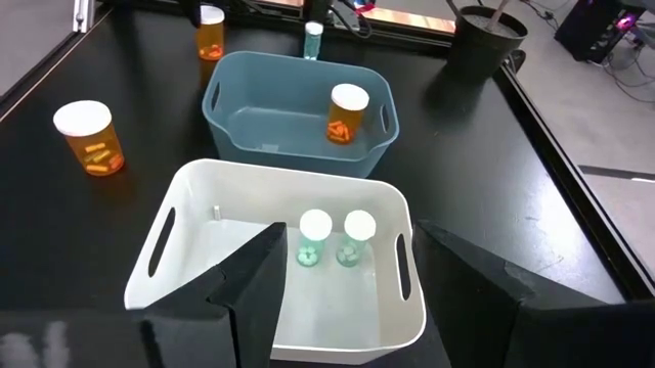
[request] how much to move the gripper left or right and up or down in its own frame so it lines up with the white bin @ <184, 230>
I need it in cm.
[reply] left: 13.3, down: 8.6
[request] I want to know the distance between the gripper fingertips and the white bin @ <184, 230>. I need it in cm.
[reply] 22.4
